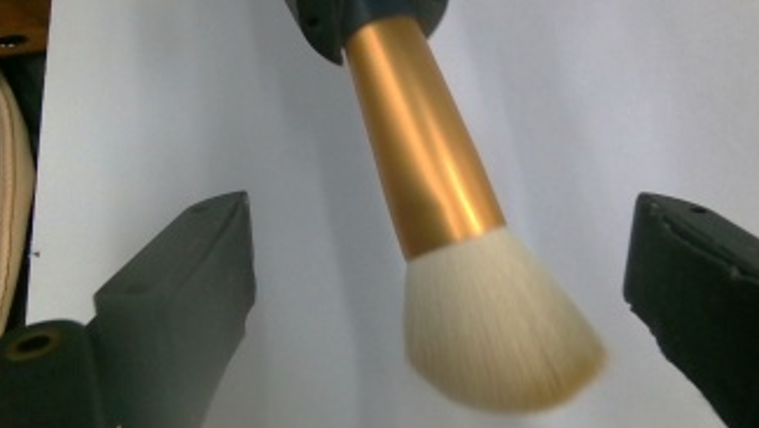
sensor-to-gold ferrule distance	10 centimeters
sensor-to-brush located at (503, 344) distance	9 centimeters
max dimension of the gold ferrule	5 centimeters
width of the gold ferrule	2 centimeters
